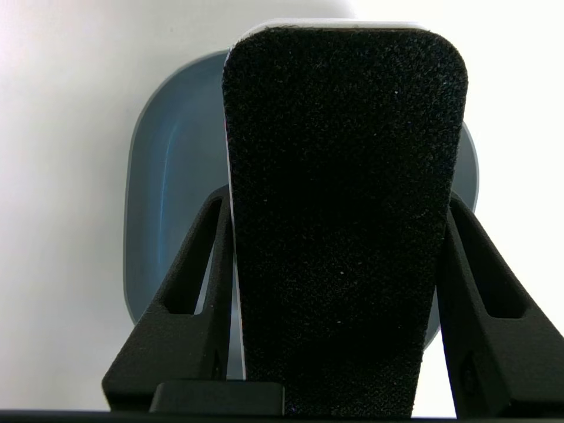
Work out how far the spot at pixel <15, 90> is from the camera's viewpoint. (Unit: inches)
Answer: 6.1 in
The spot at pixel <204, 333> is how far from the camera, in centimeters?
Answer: 7.8 cm
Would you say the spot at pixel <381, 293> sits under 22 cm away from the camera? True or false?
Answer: true
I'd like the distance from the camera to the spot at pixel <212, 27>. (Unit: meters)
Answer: 0.156 m
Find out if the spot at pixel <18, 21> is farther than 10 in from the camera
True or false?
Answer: false
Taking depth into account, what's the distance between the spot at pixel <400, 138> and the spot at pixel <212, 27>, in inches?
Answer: 4.2 in
